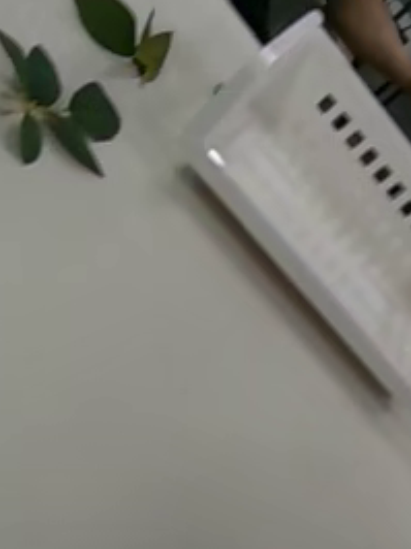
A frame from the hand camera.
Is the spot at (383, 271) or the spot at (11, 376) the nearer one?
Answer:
It looks like the spot at (11, 376) is nearer.
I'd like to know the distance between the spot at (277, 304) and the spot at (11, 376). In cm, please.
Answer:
32.8 cm or so.
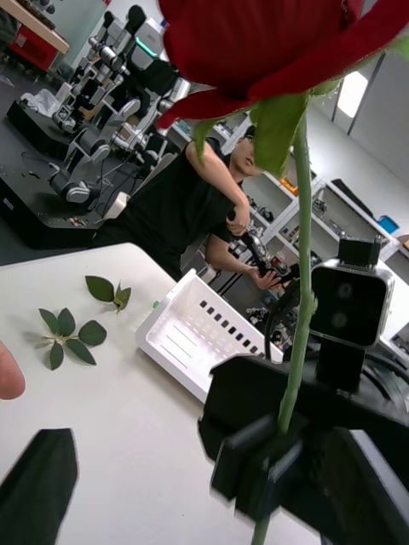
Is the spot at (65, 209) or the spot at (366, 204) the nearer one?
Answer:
It looks like the spot at (65, 209) is nearer.
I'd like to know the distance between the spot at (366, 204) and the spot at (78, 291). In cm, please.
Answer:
561.9 cm or so.
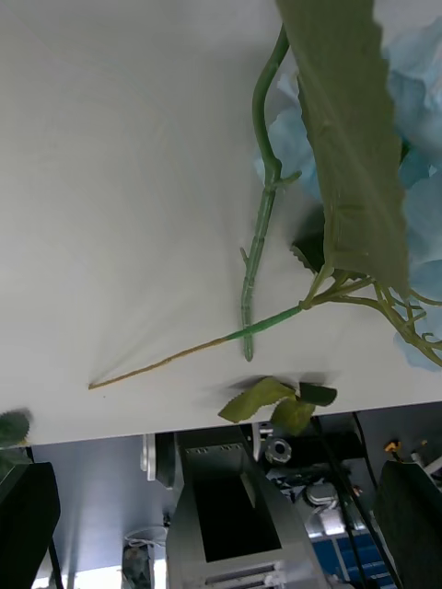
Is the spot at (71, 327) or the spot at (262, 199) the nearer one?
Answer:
It looks like the spot at (262, 199) is nearer.
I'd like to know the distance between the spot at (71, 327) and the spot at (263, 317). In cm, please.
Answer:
12.5 cm or so.
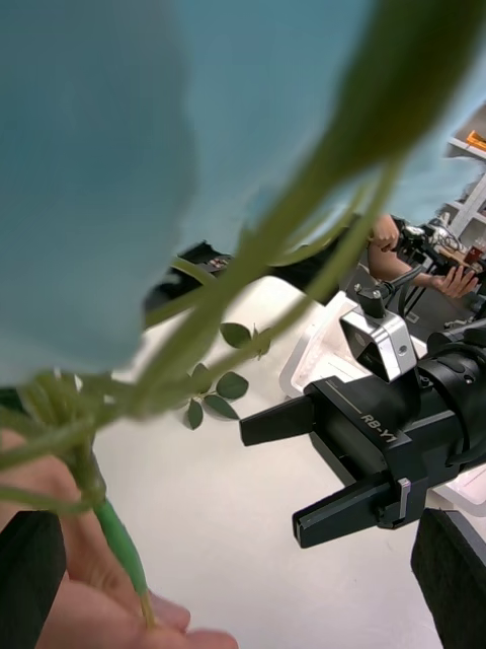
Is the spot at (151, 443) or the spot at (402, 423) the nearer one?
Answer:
It looks like the spot at (402, 423) is nearer.
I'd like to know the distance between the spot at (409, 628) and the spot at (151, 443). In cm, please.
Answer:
35.0 cm or so.
